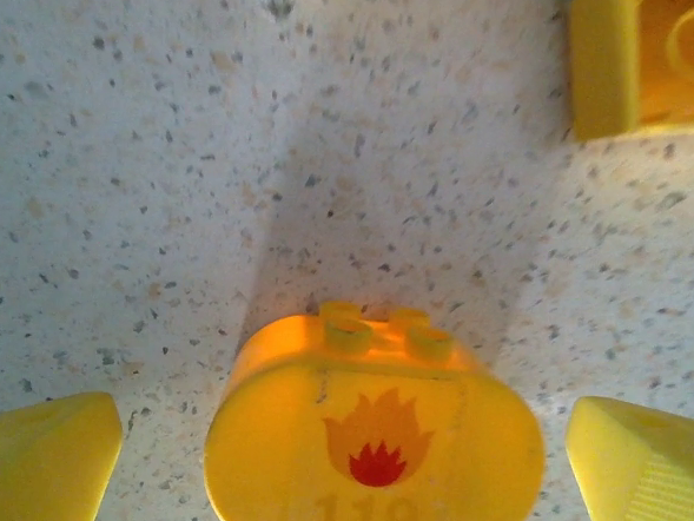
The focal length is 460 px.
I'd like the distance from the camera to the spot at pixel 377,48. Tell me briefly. The spot at pixel 377,48 sits 0.103 m from the camera.
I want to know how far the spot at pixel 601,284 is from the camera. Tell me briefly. The spot at pixel 601,284 sits 0.117 m from the camera.
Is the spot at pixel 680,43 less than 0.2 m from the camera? yes
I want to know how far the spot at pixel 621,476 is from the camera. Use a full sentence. The distance between the camera and the spot at pixel 621,476 comes out to 0.078 m.
